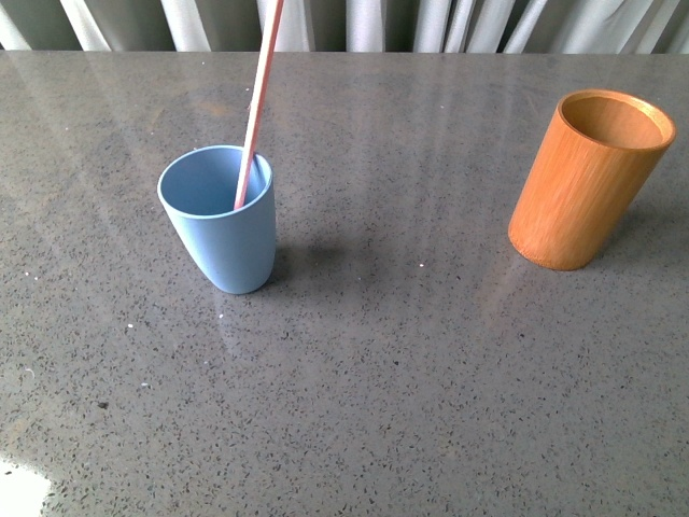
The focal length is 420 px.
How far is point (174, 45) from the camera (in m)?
0.671
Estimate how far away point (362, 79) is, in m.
0.609
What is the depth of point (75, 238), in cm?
40.6
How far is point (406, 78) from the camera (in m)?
0.613
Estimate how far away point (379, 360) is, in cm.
32.9
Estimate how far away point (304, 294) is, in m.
0.364
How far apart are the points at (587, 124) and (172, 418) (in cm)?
39.9
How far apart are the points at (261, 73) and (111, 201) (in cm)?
24.9
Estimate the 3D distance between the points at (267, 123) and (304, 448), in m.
0.393
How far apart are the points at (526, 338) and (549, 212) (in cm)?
10.6
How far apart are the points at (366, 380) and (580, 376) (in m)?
0.165
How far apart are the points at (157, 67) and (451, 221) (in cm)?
49.7
